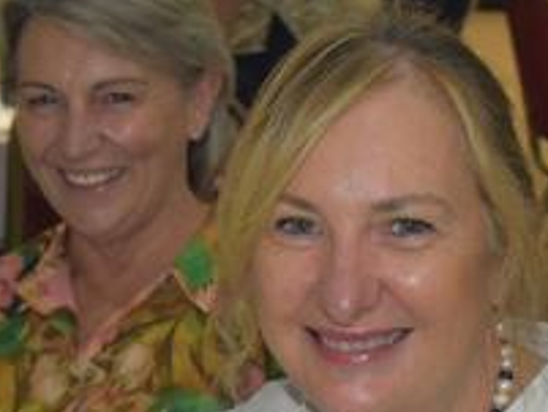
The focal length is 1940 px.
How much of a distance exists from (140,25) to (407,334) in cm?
74

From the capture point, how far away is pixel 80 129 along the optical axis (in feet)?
6.85

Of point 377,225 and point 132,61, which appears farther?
point 132,61

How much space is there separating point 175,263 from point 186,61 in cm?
22

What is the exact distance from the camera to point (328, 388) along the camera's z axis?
4.76 feet

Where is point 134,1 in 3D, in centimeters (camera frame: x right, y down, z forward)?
(-15, -22, 209)

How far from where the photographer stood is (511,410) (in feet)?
4.81

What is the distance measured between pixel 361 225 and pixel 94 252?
69 cm

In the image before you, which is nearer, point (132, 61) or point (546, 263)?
point (546, 263)

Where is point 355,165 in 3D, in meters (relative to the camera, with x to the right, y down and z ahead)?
(0.06, -0.03, 1.45)

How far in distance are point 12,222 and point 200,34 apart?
116 centimetres

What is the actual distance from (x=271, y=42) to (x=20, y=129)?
2424mm

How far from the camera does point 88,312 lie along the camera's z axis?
2071mm

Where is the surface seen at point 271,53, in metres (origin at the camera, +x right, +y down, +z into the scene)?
(-0.01, -0.36, 4.54)

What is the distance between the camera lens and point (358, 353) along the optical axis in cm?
145

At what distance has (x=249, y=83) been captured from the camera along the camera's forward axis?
451 centimetres

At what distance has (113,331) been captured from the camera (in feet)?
6.62

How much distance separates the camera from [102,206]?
2068 millimetres

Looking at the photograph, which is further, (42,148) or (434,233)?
(42,148)

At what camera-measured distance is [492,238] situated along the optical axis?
1480mm

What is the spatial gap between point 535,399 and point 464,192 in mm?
164
